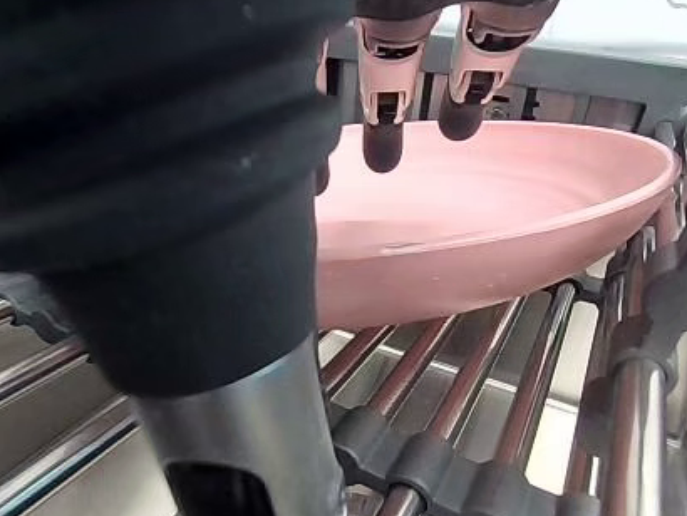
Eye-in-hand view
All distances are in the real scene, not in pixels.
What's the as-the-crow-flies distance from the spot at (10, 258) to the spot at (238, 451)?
2.9cm
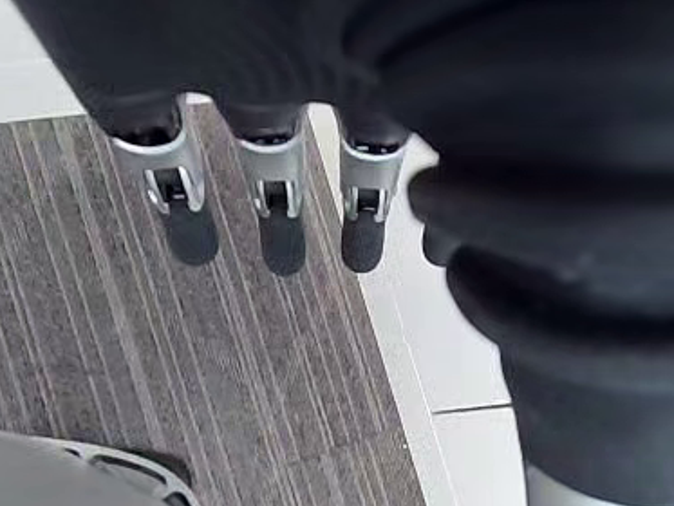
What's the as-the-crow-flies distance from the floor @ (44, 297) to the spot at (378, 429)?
37.7cm
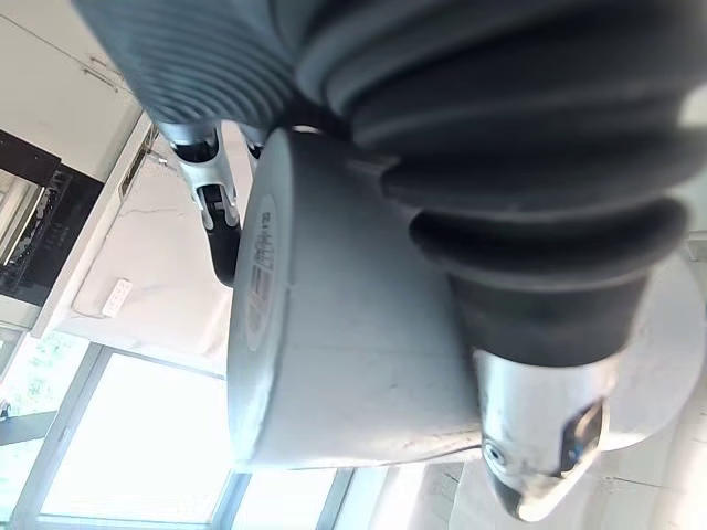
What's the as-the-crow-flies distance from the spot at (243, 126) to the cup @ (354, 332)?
6.5cm
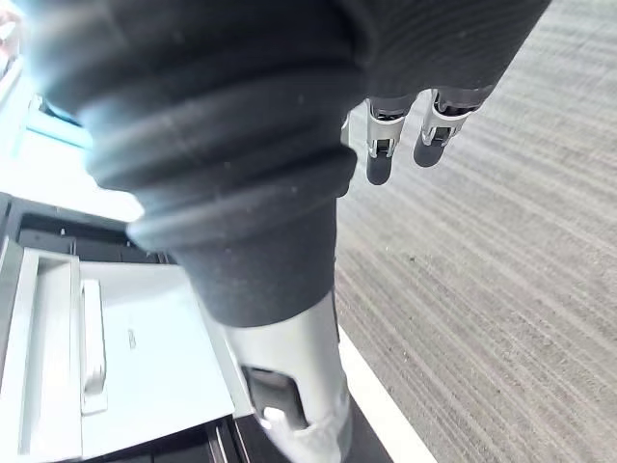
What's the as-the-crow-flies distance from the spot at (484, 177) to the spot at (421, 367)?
38.6cm
